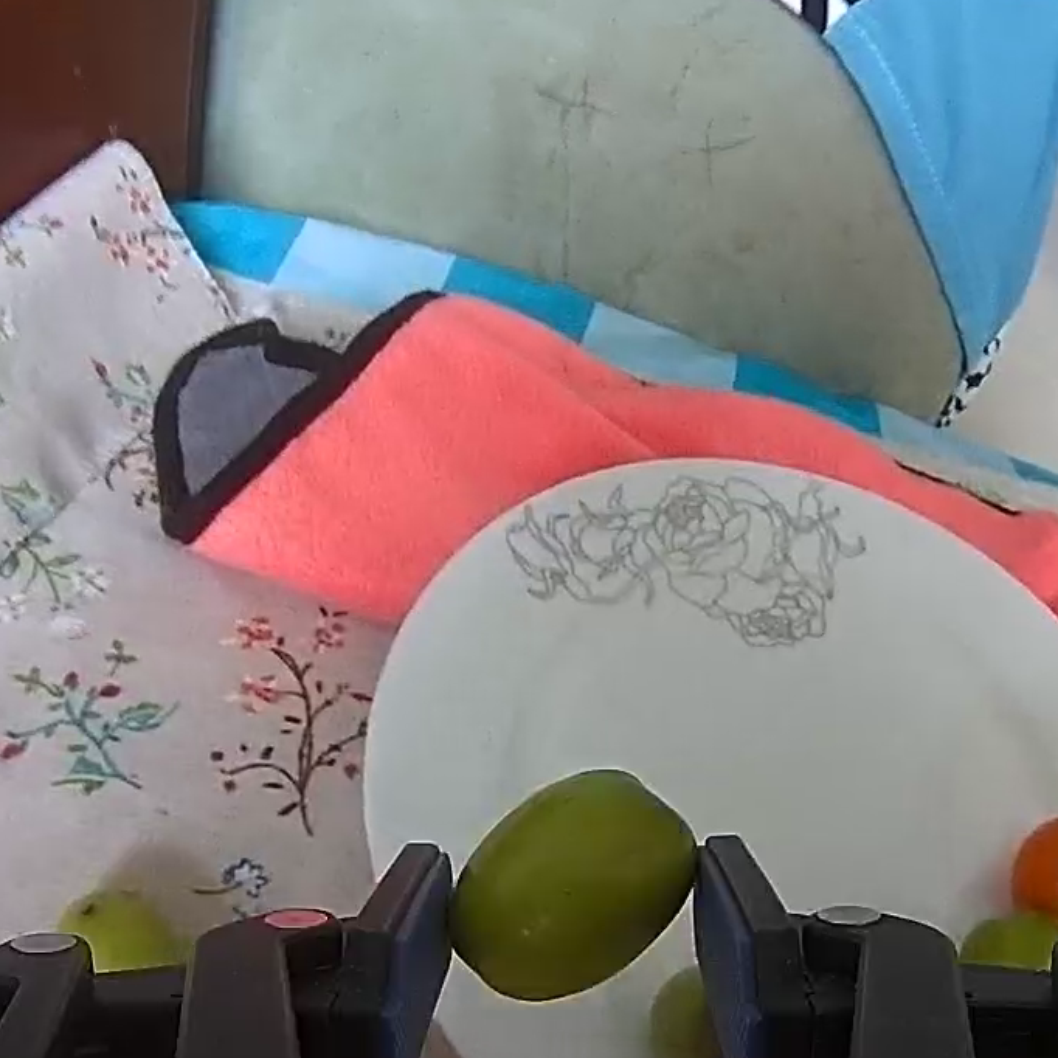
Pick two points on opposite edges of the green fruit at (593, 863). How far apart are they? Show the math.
True span ≈ 3.1 cm
Edge pixels: (479, 977), (657, 800)
Apparent span = √((657 − 479)² + (977 − 800)²) = 251 px
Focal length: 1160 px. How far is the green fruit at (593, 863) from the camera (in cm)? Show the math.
Depth = focal length × true span / apparent span = 1160 × 3.1 / 251 = 14.3 cm
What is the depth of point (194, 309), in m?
0.356
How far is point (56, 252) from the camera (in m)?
0.309
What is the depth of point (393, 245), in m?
0.412
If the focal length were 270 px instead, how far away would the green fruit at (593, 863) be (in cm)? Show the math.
Depth = focal length × true span / apparent span = 270 × 3.1 / 251 = 3.3 cm
